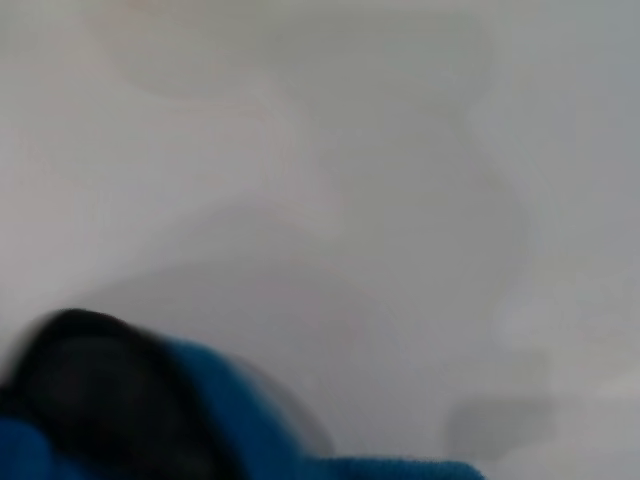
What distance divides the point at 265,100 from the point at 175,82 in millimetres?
39

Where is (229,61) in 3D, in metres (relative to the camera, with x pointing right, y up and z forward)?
(-0.043, 0.080, 0.271)

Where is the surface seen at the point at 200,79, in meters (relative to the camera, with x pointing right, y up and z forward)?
(-0.055, 0.071, 0.267)

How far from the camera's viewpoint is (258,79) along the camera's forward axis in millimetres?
270

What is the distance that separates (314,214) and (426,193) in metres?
0.051

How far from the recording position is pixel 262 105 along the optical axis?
0.267m

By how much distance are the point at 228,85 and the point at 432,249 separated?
11.4cm

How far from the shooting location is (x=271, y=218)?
0.826 feet

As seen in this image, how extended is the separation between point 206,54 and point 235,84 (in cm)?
1.9

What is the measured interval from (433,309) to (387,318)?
0.020 meters

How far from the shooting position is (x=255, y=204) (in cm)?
25.3

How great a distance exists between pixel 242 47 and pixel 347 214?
0.091 meters

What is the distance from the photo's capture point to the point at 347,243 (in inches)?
9.95

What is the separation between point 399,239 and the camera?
25.7 cm

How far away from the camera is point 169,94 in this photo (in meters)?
0.263

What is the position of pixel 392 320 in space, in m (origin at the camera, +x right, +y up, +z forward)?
(0.027, -0.032, 0.246)

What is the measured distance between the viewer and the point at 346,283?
0.813ft

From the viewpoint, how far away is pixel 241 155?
25.9 centimetres
